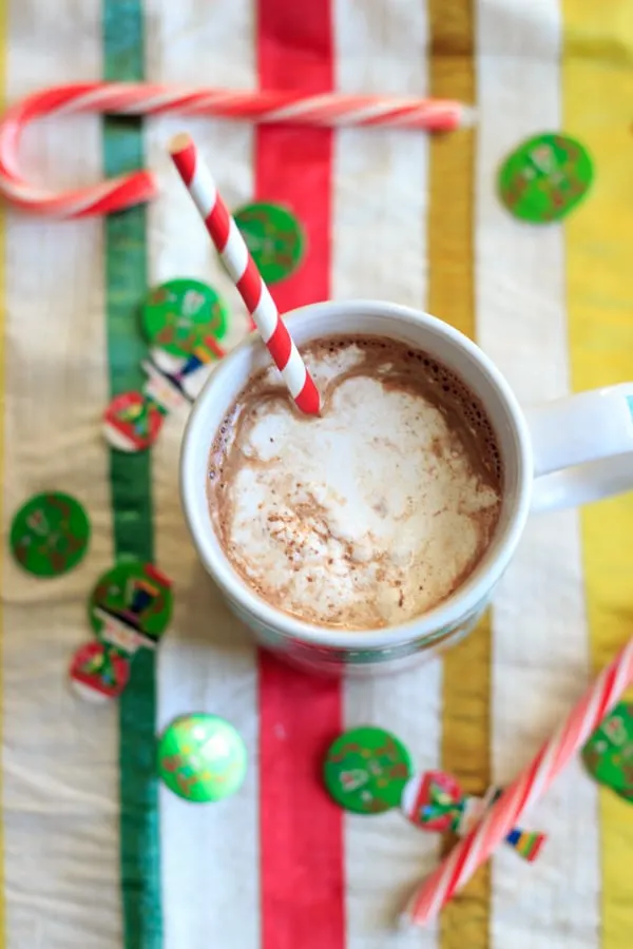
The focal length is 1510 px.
Would you mind estimating how wide the mug rim is (centimeters)? Just the number.
8.3

how wide would u say the red and white striped paper straw at (x=245, y=274) is
Use centimeters. Just the number.
0.6

how wide the hot chocolate is (centimeters)? Just the number.
7.3

Distance of the mug rim from the lens (centimeters)? Just the number.
35.6

what depth is the red and white striped paper straw at (x=245, y=274) at
Use centimeters. Just the number.
35.1

